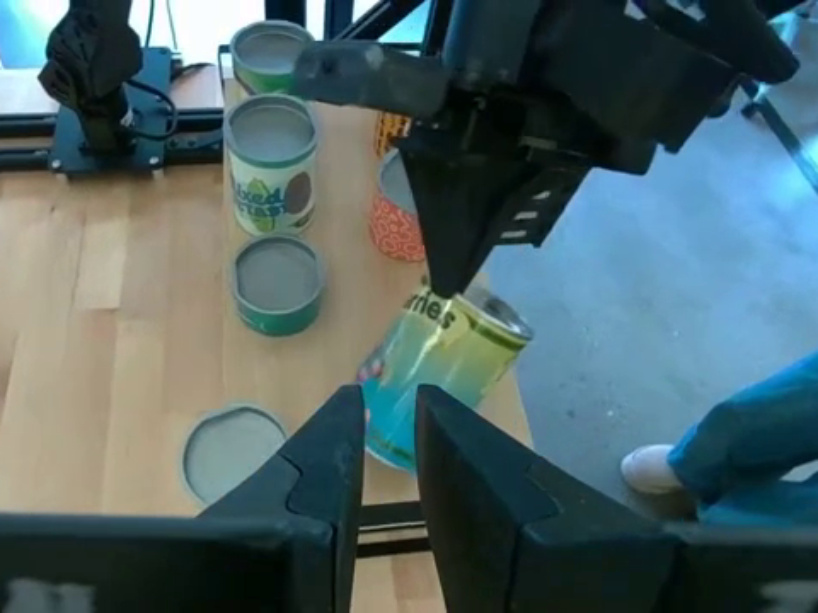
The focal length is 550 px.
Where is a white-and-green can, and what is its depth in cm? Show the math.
Pixel: (270, 126)
Edge pixels: (269, 94), (275, 232)
Span in pixels = √((275 - 269)² + (232 - 94)²) = 138 px
Physical span ≈ 9.5 cm
Depth = focal length · physical span / span in pixels = 550 · 9.5 / 138 = 37.9 cm
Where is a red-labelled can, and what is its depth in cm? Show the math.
Pixel: (391, 223)
Edge pixels: (380, 166), (400, 259)
Span in pixels = √((400 - 380)² + (259 - 166)²) = 95 px
Physical span ≈ 7.0 cm
Depth = focal length · physical span / span in pixels = 550 · 7.0 / 95 = 40.5 cm
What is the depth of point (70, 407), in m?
0.499
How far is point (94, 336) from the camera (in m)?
0.537
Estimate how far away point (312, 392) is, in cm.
36.6
